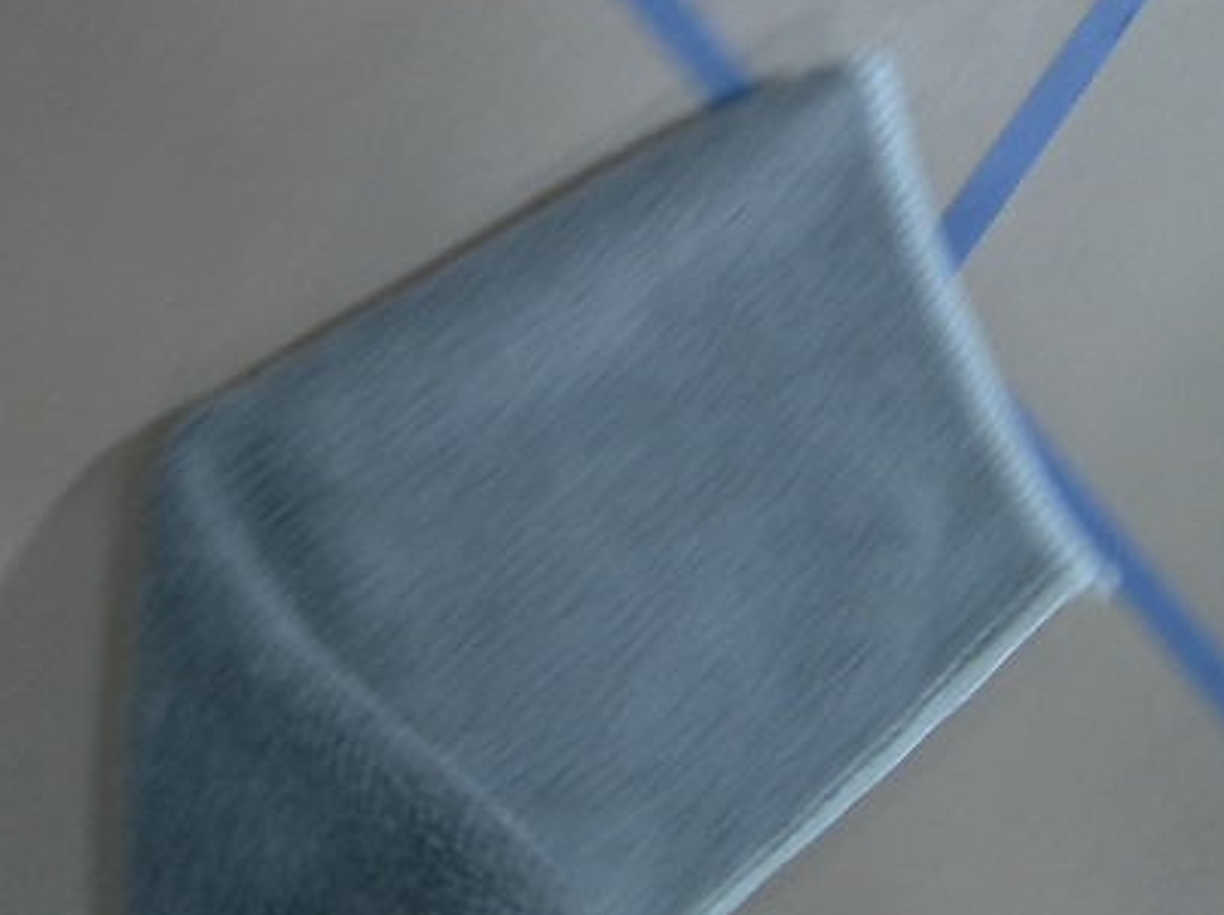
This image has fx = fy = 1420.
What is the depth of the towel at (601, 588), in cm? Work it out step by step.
True span ≈ 19.1 cm
Edges: (129, 864), (991, 361)
Span in pixels = sqrt((991 - 129)^2 + (864 - 361)^2) = 998 px
Distance = focal length * true span / span in pixels = 1420 * 19.1 / 998 = 27.2 cm
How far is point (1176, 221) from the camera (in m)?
0.318
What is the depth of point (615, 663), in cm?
25.1
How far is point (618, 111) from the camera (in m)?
0.263
